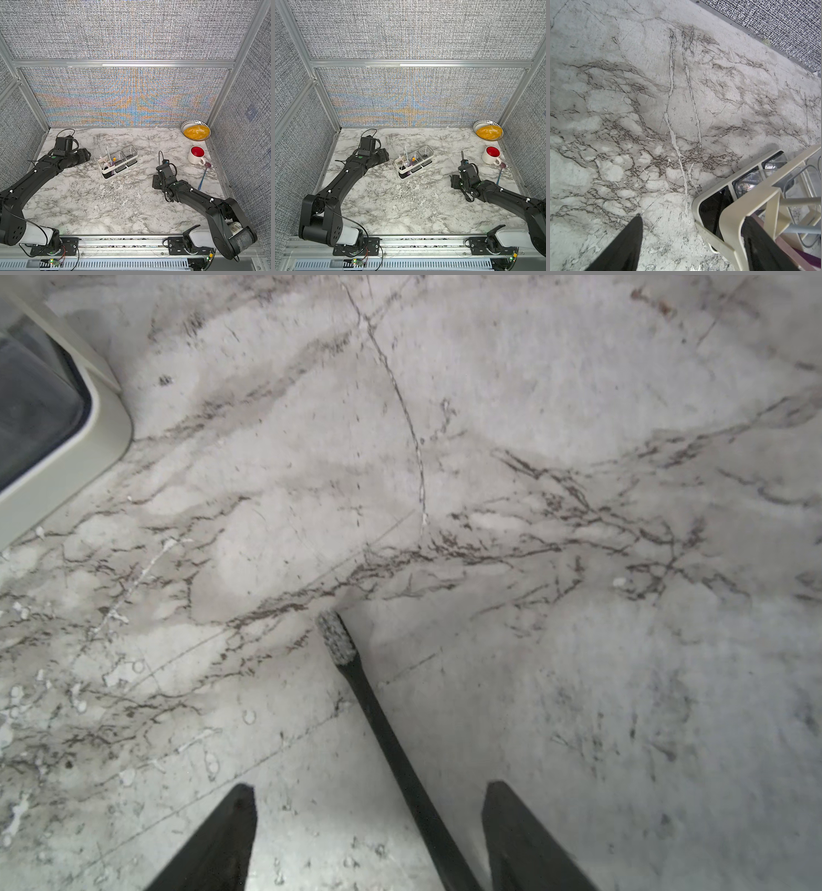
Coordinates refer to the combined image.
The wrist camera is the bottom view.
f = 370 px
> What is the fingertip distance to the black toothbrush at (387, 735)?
About 1.6 inches
